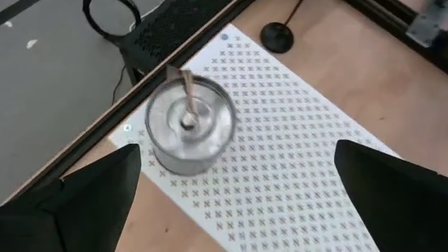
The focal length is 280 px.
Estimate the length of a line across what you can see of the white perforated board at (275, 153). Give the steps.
Actual span ~ 21.1 cm
Endpoints: (211, 235), (321, 95)
Span in pixels = sqrt((321 - 211)**2 + (235 - 95)**2) = 178 px
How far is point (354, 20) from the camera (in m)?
0.587
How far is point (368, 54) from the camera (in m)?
0.559
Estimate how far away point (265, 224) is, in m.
0.283
